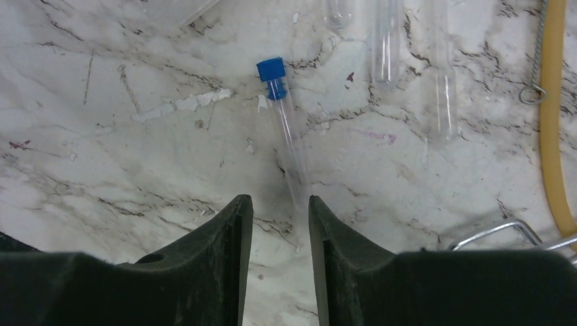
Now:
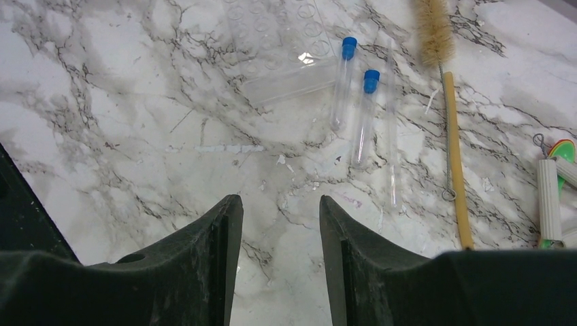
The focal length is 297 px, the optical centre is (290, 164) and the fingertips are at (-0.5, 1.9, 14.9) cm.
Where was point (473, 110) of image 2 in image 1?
out of view
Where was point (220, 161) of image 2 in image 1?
[177, 127]
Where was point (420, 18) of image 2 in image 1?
out of view
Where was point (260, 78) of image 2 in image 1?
out of view
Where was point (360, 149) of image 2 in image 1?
[383, 55]
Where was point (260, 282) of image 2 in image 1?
[287, 251]
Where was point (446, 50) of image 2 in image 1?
out of view
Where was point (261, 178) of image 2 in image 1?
[245, 137]
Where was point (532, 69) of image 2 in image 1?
out of view
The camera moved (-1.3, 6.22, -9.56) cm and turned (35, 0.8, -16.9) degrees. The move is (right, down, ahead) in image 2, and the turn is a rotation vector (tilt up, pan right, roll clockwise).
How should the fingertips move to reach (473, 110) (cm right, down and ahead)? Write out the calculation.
In image 1: out of view, so can't triangulate
Depth by eye ≈ 24.0 cm
Right of the camera ≈ 15.0 cm
Down from the camera ≈ -4.5 cm
From the fingertips = (right, down, depth) − fingertips = (15.0, -4.5, 24.0) − (-0.5, 1.9, 14.9) = (15.5, -6.4, 9.1) cm
Between the fingers? no
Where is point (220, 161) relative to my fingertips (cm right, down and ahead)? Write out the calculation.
In image 1: (177, 127)
Lens distortion: small
Corrected for the turn = (177, 127) rotated by (-35, -0.8, 16.9) degrees = (151, 281)
Parallax in y = 281 − 161 = 120 px
Pixels from centre = 281 − 164 = 117 px
Depth = (focal length × move down − pixels from centre × move ahead) / parallax = (297 × 6.22 − 117 × (-9.56)) / 120 = (1847.34 − (-1118.52)) / 120 = 2965.86 / 120 = 24.7 cm
Right of the camera = (x − centre x) × depth / focal length = (220 − 290) × 24.7 / 297 = -5.8 cm
Down from the camera = (y − centre y) × depth / focal length = (161 − 164) × 24.7 / 297 = -0.2 cm
From the fingertips = (right, down, depth) − fingertips = (-5.8, -0.2, 24.7) − (-0.5, 1.9, 14.9) = (-5.3, -2.1, 9.8) cm
Between the fingers? no
